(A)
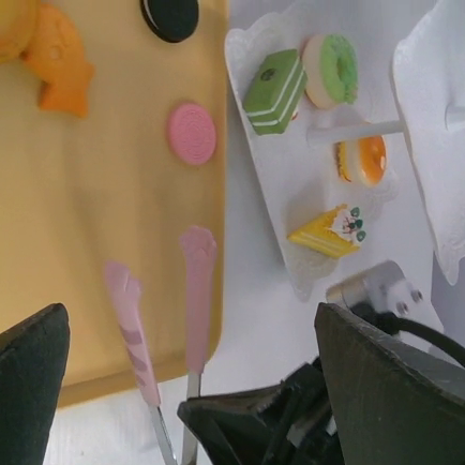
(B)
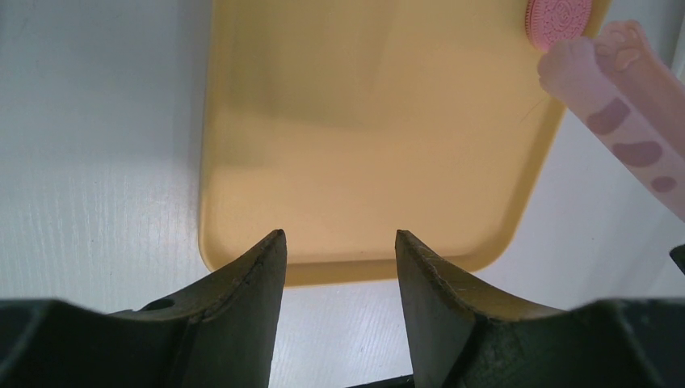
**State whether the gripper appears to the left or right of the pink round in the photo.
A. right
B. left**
B

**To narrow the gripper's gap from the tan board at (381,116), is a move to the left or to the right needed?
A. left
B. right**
B

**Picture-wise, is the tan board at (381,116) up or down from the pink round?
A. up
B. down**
B

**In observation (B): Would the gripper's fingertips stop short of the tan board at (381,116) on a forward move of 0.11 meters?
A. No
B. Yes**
A

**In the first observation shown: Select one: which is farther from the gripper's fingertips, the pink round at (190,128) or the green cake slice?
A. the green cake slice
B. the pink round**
A

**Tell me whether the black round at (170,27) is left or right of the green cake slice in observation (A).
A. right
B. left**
B

